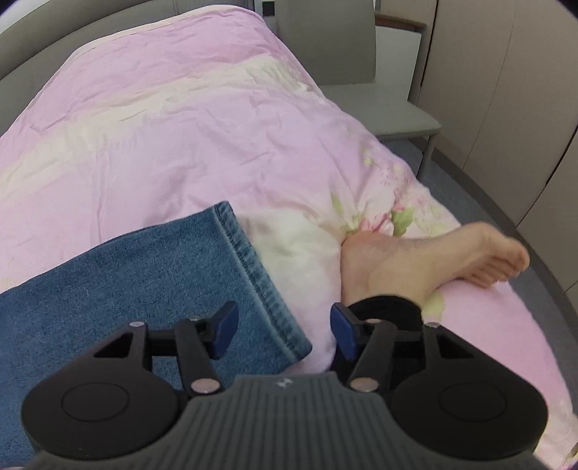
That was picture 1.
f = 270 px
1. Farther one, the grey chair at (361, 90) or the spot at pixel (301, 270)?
The grey chair at (361, 90).
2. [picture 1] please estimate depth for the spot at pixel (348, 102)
80.9 cm.
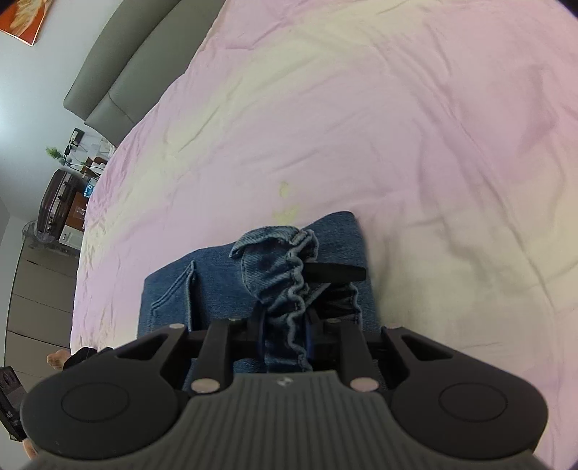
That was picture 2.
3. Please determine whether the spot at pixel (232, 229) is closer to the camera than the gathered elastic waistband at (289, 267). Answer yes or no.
No.
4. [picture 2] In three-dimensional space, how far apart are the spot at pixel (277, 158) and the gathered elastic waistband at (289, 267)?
22.3 cm.
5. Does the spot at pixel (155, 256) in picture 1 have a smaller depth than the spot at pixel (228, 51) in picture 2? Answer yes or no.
Yes.
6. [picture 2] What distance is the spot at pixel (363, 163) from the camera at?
24.8 cm.
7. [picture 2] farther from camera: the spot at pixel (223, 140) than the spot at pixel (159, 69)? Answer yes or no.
No.
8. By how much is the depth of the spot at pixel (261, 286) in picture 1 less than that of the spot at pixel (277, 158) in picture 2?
11.5 cm.
